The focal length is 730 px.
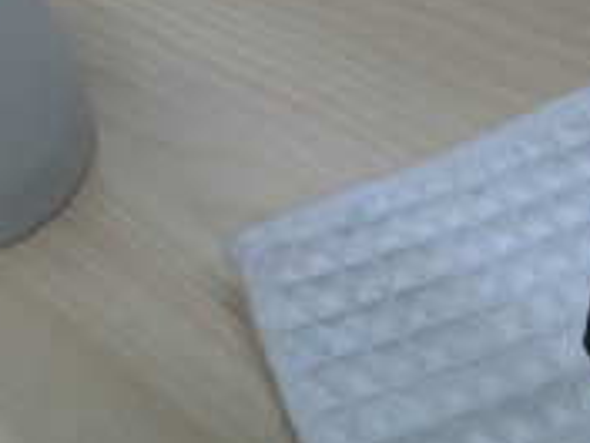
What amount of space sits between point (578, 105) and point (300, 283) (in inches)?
4.05

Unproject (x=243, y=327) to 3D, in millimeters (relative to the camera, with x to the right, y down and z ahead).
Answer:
(-16, 31, 219)

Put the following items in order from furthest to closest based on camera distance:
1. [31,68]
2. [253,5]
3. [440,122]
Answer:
[253,5] > [440,122] > [31,68]

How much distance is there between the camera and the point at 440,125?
0.252 m

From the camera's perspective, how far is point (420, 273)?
0.707 feet

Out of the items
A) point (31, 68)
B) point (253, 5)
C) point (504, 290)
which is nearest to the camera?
point (31, 68)

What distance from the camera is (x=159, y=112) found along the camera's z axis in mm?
254

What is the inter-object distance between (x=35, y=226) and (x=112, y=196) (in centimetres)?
2.7

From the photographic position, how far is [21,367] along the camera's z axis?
8.29 inches

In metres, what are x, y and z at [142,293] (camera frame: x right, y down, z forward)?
(-0.047, 0.022, 0.222)

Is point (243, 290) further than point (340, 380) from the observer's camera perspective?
Yes

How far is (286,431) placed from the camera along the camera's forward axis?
0.205 m

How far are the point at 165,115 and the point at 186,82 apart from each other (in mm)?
16

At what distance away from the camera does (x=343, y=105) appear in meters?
0.255

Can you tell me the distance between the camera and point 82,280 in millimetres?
224

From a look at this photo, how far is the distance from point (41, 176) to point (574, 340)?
0.157m

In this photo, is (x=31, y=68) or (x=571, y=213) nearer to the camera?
(x=31, y=68)

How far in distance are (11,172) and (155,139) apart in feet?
0.189

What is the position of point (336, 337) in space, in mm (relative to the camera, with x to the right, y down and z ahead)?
(10, 31, 207)

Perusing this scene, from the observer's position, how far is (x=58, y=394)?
207 mm

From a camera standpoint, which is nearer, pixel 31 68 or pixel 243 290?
pixel 31 68

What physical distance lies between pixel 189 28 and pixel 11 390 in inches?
5.75

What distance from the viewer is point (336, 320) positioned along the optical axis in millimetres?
209
